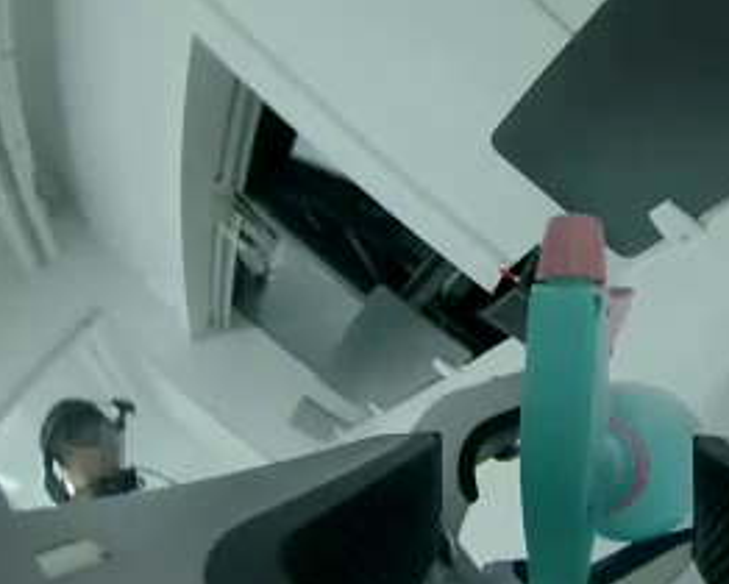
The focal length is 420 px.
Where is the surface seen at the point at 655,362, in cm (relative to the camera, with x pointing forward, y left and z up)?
(31.1, -24.6, -7.4)

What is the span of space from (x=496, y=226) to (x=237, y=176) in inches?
43.86

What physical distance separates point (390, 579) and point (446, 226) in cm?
83.5

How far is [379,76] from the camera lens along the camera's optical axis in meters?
0.77

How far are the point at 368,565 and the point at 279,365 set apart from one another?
2969 millimetres

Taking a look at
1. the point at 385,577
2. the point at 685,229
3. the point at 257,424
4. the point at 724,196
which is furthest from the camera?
the point at 257,424

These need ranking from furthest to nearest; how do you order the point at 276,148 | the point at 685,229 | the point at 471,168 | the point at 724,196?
the point at 276,148 > the point at 471,168 > the point at 685,229 > the point at 724,196

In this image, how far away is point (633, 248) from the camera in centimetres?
41.7

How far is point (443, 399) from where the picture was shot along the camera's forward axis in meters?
0.18

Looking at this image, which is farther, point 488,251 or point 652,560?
point 488,251

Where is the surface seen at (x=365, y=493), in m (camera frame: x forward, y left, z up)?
(0.079, 0.002, -0.037)

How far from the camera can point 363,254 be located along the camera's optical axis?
5.767ft

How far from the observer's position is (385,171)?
0.88m

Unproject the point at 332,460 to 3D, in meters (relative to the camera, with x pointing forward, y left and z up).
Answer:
(0.091, 0.008, -0.034)

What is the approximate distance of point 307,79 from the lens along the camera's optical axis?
882 millimetres

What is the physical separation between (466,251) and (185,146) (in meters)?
0.99

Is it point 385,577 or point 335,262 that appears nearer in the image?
point 385,577

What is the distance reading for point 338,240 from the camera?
176.2cm

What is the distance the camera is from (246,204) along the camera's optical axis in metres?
1.75

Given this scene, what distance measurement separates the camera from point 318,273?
6.716 ft

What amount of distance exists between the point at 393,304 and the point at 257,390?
2.22 meters

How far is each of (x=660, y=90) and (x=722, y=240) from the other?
16.5cm

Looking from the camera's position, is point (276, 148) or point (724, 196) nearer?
point (724, 196)
